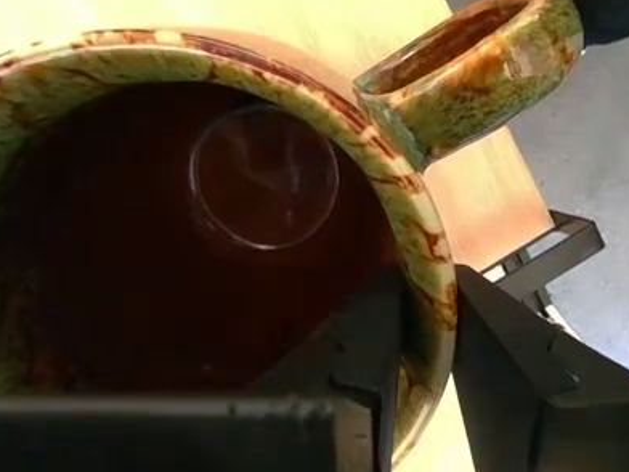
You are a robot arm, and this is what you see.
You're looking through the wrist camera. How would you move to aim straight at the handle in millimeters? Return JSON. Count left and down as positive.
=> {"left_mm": -8, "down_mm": -46}
